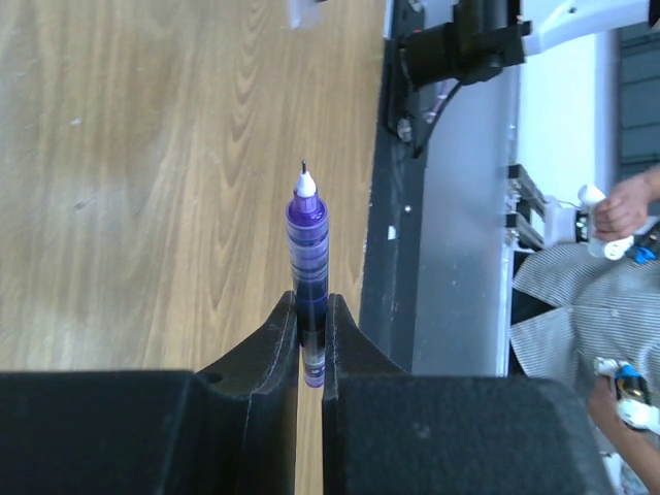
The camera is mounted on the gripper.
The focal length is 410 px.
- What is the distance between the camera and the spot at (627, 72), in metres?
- 2.024 metres
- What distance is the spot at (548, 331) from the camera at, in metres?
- 0.908 metres
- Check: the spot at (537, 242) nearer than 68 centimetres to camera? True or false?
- False
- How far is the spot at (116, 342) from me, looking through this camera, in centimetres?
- 23.6 centimetres
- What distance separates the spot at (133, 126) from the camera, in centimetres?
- 24.5 centimetres
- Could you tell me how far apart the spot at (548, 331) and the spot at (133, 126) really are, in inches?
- 36.9 inches
